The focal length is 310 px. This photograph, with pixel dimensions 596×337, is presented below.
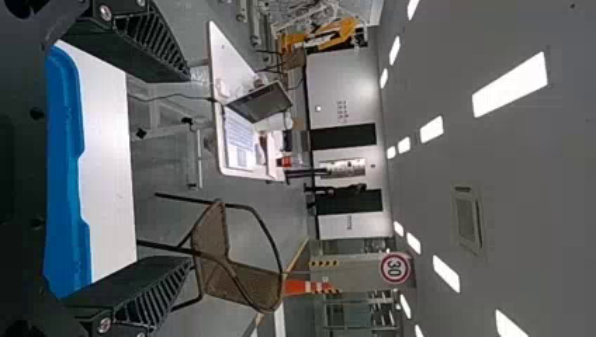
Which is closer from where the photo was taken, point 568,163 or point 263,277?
point 263,277

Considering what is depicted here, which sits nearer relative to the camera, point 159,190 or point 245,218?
point 159,190

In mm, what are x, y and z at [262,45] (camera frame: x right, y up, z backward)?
(-640, 1918, -4796)

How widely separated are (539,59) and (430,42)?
288.8 centimetres

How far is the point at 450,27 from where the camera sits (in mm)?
4076

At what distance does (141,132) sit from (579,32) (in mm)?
2702

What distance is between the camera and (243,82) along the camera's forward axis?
149.7 centimetres

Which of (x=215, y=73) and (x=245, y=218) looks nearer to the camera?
(x=215, y=73)

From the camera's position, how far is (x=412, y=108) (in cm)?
633.9

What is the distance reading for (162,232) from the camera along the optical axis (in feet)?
6.206

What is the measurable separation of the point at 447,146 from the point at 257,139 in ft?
12.544

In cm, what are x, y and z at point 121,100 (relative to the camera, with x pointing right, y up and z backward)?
(-32.8, 12.1, -54.9)

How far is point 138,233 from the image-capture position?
1.680 metres

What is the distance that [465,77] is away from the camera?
3755mm

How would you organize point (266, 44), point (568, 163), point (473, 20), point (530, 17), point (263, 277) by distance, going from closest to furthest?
point (263, 277) → point (568, 163) → point (530, 17) → point (473, 20) → point (266, 44)

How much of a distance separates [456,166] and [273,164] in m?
3.399

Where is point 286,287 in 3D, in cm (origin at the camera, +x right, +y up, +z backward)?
(-25.0, -180.0, -455.8)

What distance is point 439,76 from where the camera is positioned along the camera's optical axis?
4669 millimetres

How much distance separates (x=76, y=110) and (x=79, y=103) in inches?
0.41

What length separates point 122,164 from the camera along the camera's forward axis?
1.767 ft

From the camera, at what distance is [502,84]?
2.821 meters

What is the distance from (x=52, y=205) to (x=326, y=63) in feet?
30.411

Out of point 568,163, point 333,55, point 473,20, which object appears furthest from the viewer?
point 333,55
